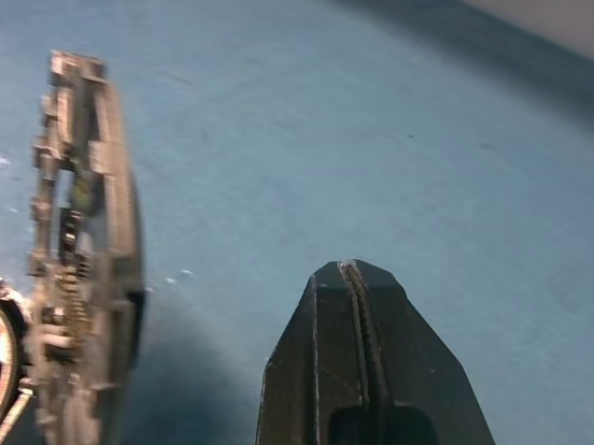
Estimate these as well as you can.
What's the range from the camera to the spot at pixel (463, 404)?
2.4 inches.

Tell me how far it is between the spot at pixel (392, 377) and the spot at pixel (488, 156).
11.1 inches.

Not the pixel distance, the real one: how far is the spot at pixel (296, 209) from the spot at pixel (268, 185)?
1.0 inches.

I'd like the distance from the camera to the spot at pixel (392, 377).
2.4 inches.

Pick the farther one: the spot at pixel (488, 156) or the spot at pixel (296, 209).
The spot at pixel (488, 156).

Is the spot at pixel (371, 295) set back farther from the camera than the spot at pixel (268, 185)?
No.

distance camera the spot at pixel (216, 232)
8.8 inches.

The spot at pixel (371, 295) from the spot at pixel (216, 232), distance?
6.2 inches.

